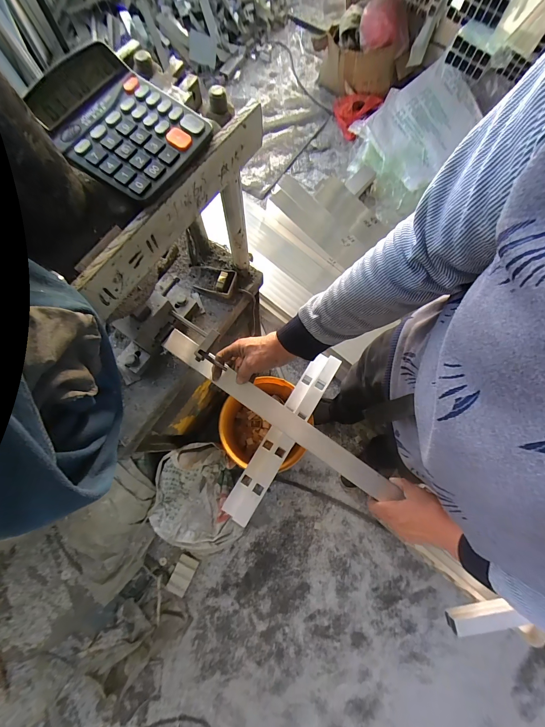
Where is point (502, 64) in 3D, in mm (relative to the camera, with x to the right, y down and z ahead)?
(800, -1043, 1029)

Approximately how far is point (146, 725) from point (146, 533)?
23.05 inches

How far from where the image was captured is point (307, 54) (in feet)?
6.04

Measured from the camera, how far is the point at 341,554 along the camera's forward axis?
1.12 meters

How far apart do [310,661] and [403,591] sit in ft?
1.34

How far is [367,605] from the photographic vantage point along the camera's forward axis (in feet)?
3.52

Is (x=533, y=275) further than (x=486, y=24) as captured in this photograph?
No

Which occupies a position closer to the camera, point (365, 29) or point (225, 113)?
point (225, 113)

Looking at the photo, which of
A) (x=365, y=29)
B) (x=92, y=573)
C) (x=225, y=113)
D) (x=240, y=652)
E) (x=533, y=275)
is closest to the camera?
(x=533, y=275)

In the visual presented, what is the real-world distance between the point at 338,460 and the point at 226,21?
248.9cm

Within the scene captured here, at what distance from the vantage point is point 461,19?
1.09 m

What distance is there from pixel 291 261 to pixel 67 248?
1.14m

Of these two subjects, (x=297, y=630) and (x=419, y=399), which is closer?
(x=419, y=399)

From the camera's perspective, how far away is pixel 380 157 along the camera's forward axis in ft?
5.12

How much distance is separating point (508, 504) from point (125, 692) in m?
1.40

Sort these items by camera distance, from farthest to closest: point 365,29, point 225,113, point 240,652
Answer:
1. point 365,29
2. point 240,652
3. point 225,113

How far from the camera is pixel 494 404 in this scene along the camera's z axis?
218 mm

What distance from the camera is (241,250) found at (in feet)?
1.80

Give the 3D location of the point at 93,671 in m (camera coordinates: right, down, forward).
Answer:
(-0.596, 1.025, 0.984)

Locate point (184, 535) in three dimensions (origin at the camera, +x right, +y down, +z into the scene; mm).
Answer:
(-275, 536, 922)

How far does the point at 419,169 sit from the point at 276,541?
1853mm

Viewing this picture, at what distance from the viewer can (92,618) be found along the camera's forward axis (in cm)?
96.3

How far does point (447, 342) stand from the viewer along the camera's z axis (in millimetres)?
255
